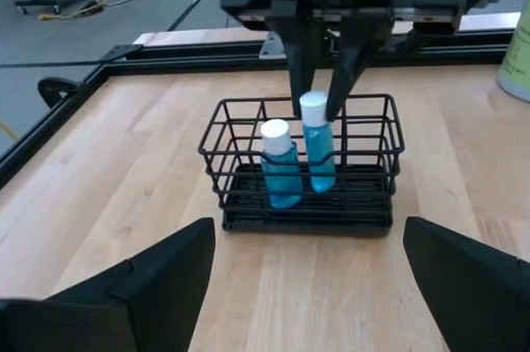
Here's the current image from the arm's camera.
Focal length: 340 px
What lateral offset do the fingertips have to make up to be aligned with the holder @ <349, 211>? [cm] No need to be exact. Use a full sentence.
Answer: For the fingers to line up with the holder @ <349, 211>, the hand should shift 5 cm to the right.
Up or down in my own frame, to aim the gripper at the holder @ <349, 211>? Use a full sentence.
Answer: To aim directly at the holder @ <349, 211>, the end effector must shift, in its own frame, down.
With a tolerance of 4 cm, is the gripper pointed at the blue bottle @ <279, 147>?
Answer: Yes
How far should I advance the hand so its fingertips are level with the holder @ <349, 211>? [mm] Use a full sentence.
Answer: Projected onto the approach axis, the distance from the fingertips to the holder @ <349, 211> comes to 173 mm.
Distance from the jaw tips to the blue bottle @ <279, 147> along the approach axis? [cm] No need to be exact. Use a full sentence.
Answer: The forward offset of the blue bottle @ <279, 147> from the gripper's fingertips along the gripper's pointing direction is 15 cm.
